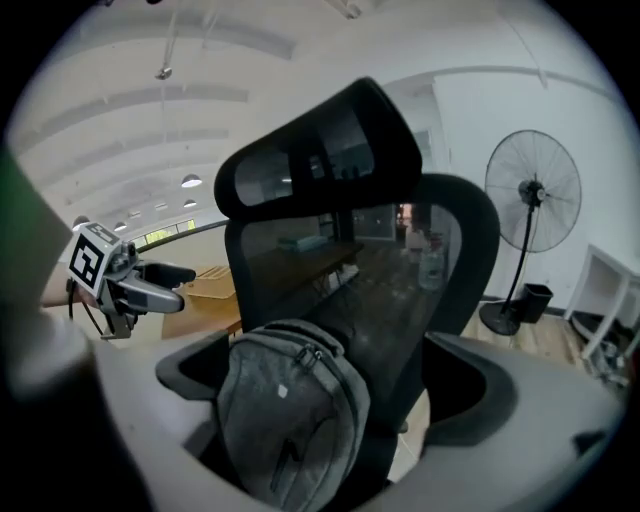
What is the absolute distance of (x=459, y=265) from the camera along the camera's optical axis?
142 mm

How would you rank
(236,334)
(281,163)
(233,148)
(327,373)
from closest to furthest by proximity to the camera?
(327,373) → (281,163) → (236,334) → (233,148)

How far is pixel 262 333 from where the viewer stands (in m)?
0.252

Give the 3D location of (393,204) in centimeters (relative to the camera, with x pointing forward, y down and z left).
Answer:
(16.9, -6.6, -8.9)

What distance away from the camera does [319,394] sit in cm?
17.5

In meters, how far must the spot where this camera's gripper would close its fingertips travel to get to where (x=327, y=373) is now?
0.126

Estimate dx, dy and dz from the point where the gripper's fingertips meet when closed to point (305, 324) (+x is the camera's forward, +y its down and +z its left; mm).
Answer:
(136, 58, 20)

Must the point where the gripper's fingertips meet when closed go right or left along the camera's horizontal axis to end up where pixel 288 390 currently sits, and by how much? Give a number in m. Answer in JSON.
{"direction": "left", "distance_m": 0.048}

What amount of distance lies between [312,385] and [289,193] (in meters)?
0.299

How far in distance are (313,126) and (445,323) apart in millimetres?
306

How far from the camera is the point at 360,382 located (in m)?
0.177

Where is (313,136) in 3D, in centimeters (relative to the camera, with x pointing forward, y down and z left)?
(16.5, -15.8, 1.0)

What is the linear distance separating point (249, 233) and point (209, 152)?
18.662 feet

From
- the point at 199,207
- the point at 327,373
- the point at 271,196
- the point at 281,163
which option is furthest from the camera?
the point at 199,207

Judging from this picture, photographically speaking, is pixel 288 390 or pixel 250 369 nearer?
pixel 288 390

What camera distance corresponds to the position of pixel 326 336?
21.8cm

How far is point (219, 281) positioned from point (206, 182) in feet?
22.315

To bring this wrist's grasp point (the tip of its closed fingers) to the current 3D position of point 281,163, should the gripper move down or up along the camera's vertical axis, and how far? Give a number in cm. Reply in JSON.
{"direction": "up", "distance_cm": 20.2}

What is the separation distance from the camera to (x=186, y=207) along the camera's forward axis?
181.61 inches

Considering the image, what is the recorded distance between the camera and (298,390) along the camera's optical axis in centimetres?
19.5

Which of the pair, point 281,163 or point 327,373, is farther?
point 281,163

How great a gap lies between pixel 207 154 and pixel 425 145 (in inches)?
236.10

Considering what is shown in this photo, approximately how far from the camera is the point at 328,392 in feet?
0.551

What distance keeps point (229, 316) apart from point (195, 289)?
28.6 cm

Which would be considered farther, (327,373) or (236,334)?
(236,334)

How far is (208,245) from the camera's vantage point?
2.499 ft

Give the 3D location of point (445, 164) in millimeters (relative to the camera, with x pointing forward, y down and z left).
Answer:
(2006, -1699, -2242)
